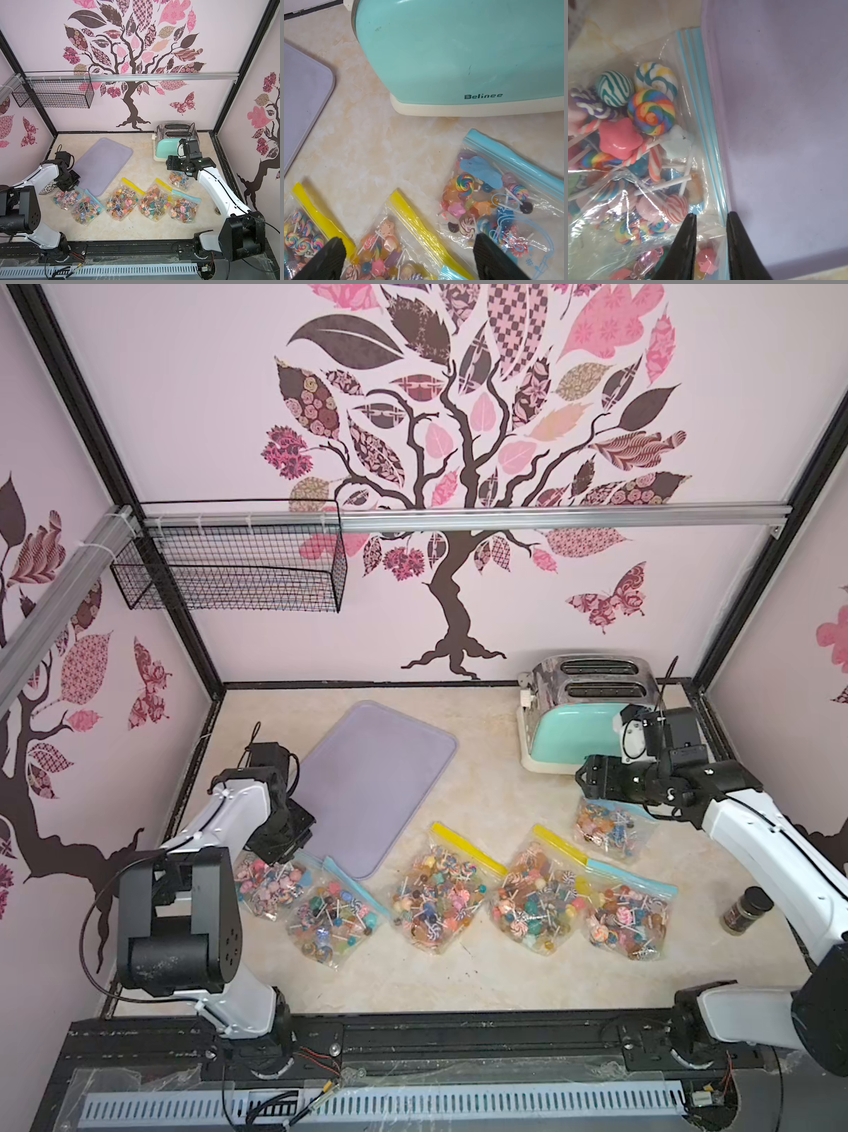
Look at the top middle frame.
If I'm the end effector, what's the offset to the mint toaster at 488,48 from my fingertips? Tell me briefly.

The move is 6.3cm to the right, 9.4cm up and 9.8cm forward.

